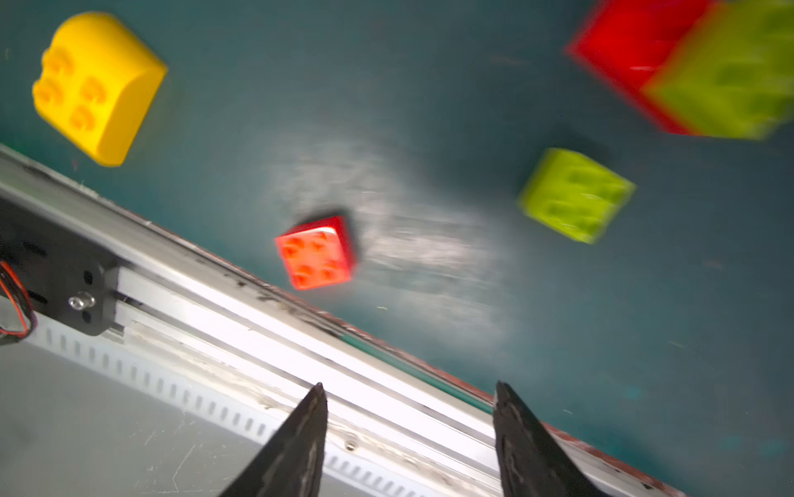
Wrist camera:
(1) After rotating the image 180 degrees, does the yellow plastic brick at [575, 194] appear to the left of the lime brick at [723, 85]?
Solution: no
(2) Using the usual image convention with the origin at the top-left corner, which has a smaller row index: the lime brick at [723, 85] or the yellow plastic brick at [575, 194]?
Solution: the lime brick
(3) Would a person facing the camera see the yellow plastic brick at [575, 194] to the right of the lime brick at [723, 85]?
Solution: yes
